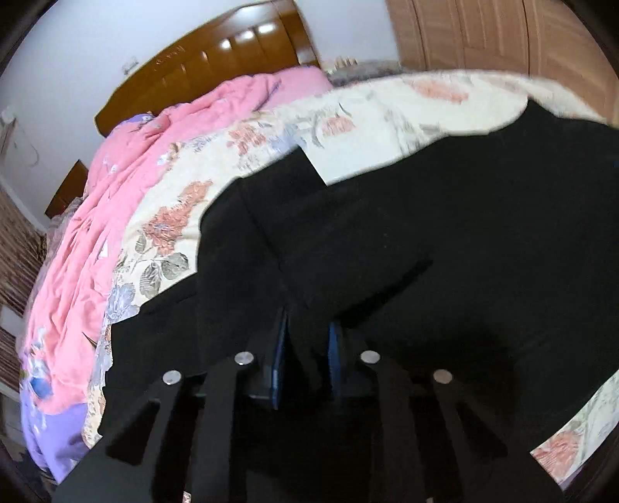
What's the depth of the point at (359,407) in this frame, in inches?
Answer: 2.5 inches
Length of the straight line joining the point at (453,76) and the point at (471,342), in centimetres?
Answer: 47.8 centimetres
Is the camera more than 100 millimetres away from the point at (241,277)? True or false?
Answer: True
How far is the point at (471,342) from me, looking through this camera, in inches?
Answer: 3.8 inches
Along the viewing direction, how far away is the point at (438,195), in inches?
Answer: 5.8 inches
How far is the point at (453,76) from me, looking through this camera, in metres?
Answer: 0.295 metres
